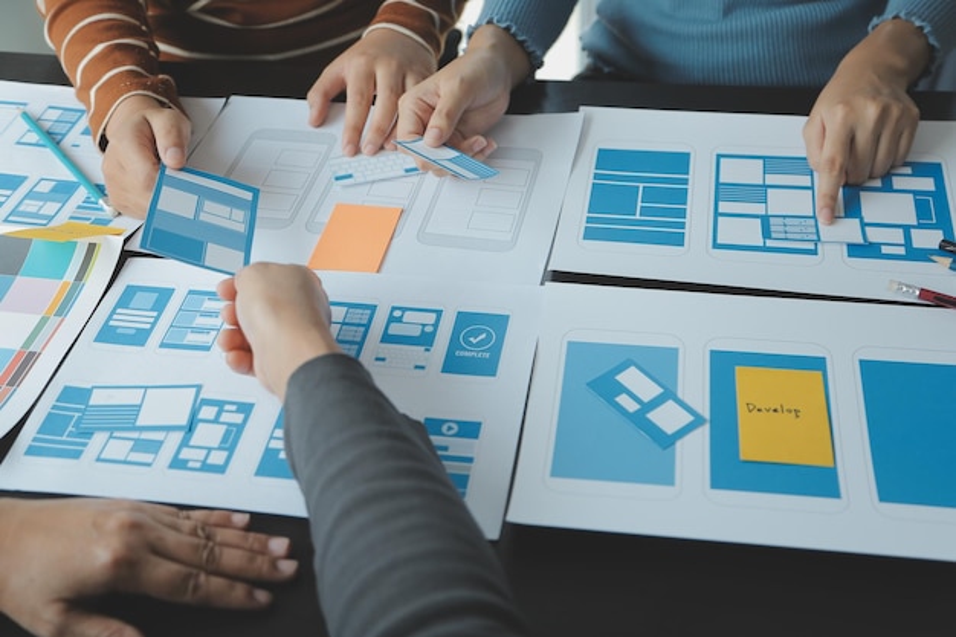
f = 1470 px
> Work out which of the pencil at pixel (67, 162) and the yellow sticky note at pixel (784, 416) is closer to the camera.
the yellow sticky note
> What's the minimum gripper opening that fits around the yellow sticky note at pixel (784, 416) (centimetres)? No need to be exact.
7 centimetres
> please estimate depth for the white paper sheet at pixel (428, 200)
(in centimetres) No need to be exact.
129 centimetres
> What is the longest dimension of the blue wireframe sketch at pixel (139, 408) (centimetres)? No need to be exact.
9 centimetres
